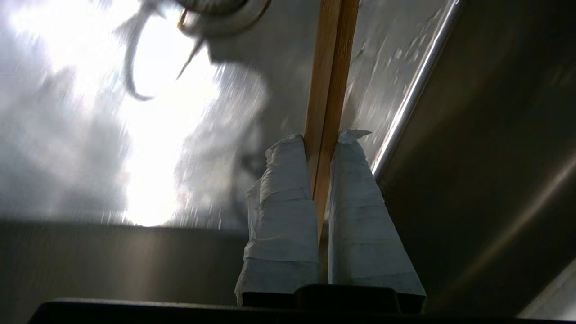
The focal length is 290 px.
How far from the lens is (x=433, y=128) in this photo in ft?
1.060

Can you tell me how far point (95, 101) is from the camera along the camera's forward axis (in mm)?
264

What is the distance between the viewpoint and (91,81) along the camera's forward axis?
0.839 ft

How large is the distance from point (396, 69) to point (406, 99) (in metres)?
0.039

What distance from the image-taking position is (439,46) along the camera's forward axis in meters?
0.303

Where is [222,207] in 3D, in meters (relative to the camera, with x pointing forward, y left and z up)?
(0.348, 0.082, -0.054)

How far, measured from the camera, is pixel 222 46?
268 mm

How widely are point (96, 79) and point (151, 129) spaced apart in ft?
0.204

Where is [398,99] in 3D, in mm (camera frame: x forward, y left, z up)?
(327, -122, 72)

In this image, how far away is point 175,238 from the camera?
0.348 metres

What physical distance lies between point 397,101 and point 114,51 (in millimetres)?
287

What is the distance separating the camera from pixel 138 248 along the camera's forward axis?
33.8cm

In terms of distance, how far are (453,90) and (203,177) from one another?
0.946 feet

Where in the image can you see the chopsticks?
(330, 67)

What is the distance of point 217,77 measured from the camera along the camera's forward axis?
28.0cm
